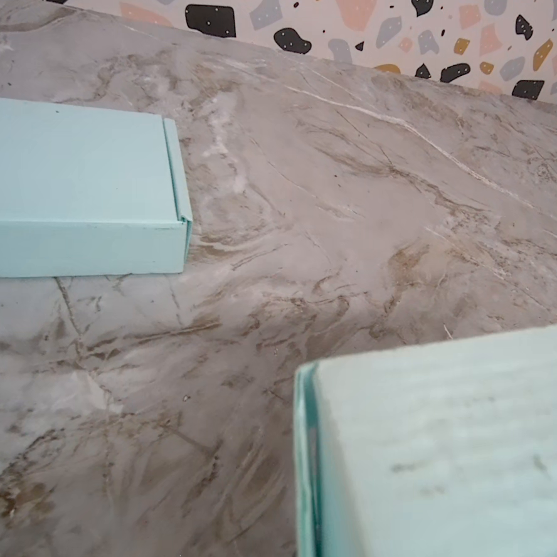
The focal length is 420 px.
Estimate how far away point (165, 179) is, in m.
0.276
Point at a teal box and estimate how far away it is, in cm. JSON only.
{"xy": [0, 187], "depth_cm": 23.4}
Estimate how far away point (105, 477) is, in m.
0.213
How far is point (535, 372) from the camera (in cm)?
8.3
